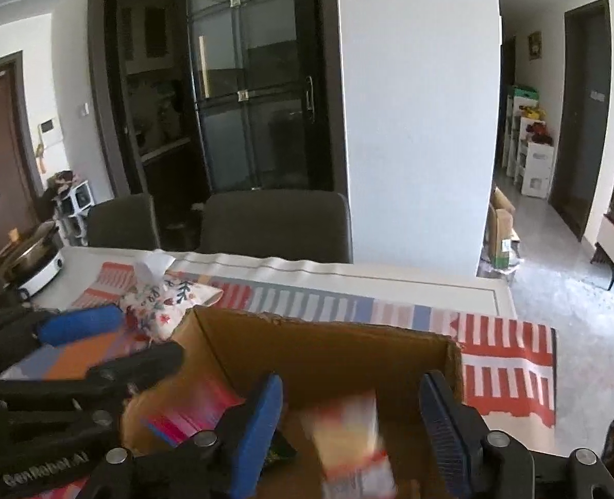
Q: Which has the larger depth value, pixel <329, 145> or pixel <544, 140>?
A: Pixel <544, 140>
Q: If I'm looking through this camera, how far away is pixel <458, 167>? (in cm)
A: Around 113 cm
Q: i need the depth for pixel <370, 112>
(in cm)
A: Around 115 cm
Q: In the actual world, pixel <601, 199> is how far from pixel <370, 112>? (in cm)
A: Around 189 cm
Q: What's the front-to-back distance from pixel <613, 231> to pixel <601, 199>, relative to the camera? (in cm)
A: Around 22 cm
